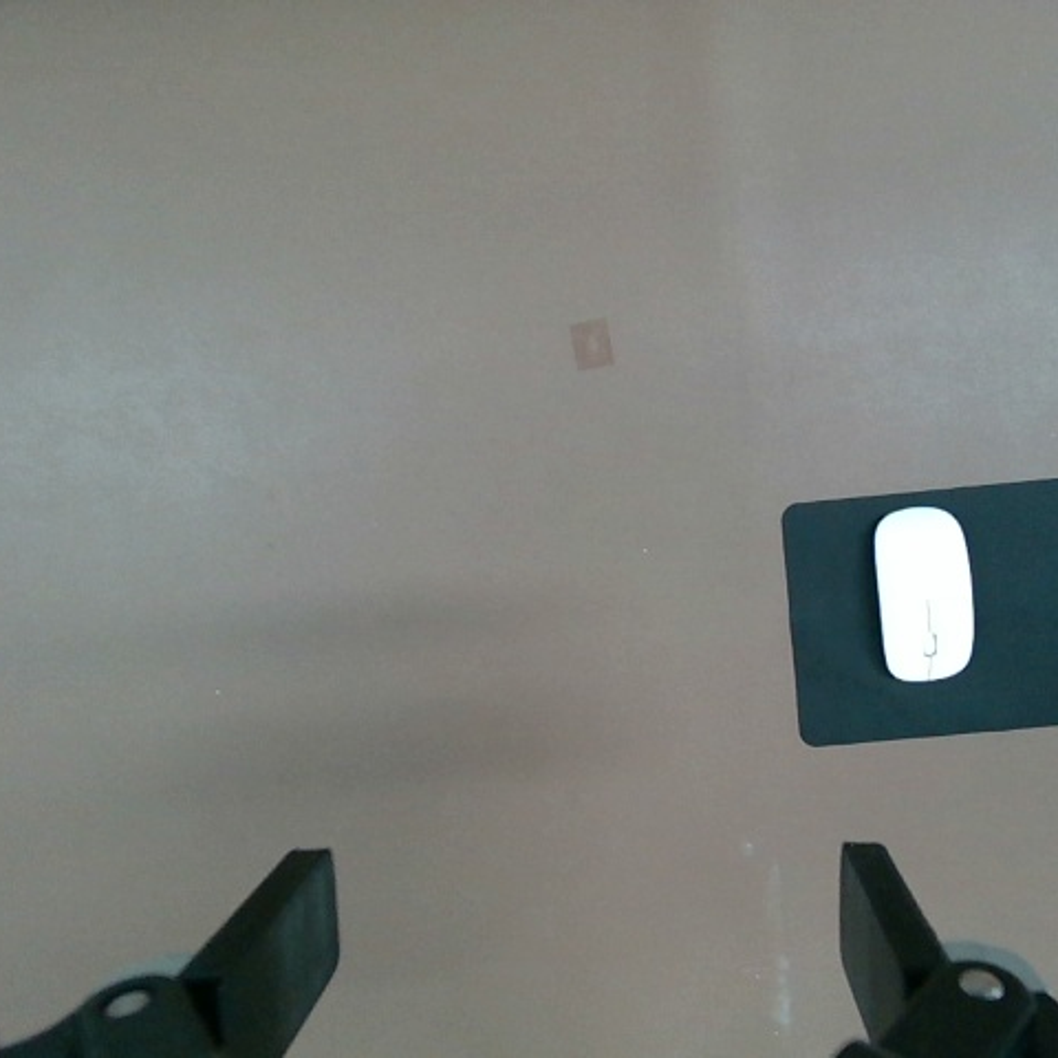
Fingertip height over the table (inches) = 15.7
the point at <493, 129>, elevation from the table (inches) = 0.0
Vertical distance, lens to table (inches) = 21.8
